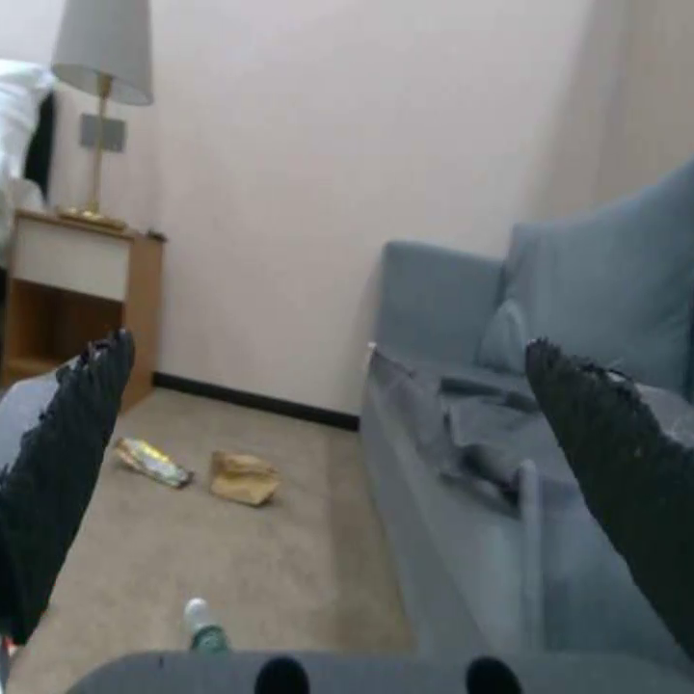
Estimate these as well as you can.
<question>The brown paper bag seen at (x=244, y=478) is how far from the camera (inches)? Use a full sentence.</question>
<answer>Looking through the camera, the brown paper bag seen at (x=244, y=478) is about 45.9 inches away.</answer>
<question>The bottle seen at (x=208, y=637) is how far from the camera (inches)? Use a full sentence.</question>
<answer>Looking through the camera, the bottle seen at (x=208, y=637) is about 24.6 inches away.</answer>
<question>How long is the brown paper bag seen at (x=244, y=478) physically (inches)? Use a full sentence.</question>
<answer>Physically, the brown paper bag seen at (x=244, y=478) is about 6.6 inches in length.</answer>
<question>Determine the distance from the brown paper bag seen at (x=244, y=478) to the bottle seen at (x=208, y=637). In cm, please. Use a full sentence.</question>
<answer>Between the brown paper bag seen at (x=244, y=478) and the bottle seen at (x=208, y=637), the distance is 54.2 centimeters.</answer>
